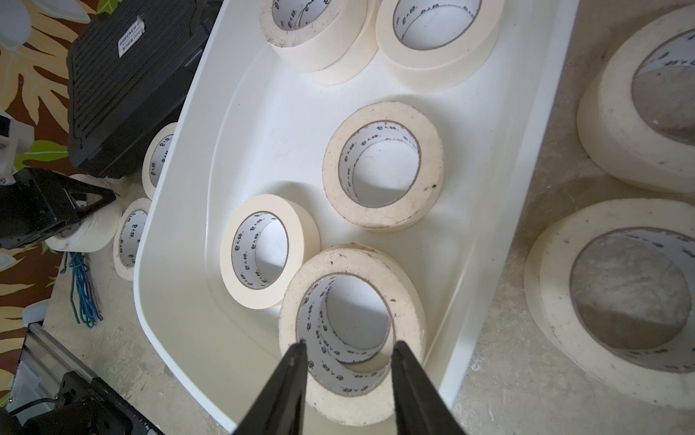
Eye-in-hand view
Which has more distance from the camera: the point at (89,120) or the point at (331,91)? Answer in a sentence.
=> Of the point at (331,91) and the point at (89,120), the camera is farther from the point at (89,120).
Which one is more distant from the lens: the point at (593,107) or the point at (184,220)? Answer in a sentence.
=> Of the point at (593,107) and the point at (184,220), the more remote from the camera is the point at (184,220).
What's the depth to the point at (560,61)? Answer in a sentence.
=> The point at (560,61) is at a depth of 14.0 centimeters.
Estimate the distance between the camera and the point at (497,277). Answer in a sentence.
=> The estimated depth of the point at (497,277) from the camera is 13.6 centimeters.
